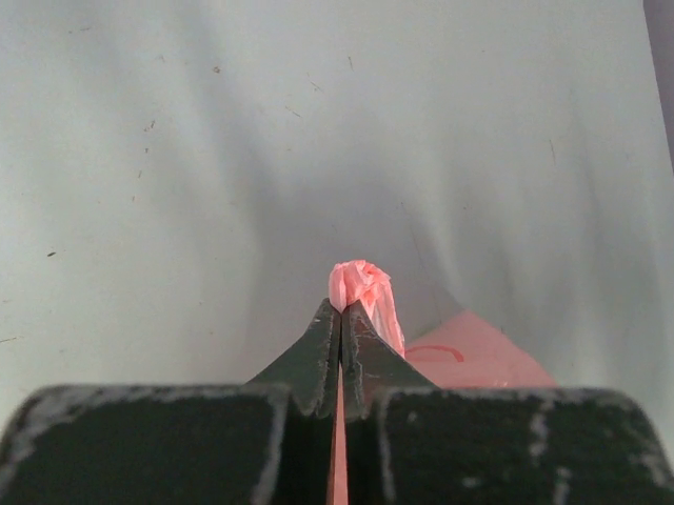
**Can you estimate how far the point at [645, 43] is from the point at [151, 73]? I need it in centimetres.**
around 60.5 centimetres

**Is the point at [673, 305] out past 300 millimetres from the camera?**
yep

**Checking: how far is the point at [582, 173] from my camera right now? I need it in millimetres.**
around 475 millimetres

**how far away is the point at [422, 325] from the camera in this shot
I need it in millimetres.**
around 354 millimetres

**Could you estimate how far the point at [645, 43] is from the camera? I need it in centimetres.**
around 56.5 centimetres

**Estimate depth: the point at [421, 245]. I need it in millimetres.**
around 360 millimetres

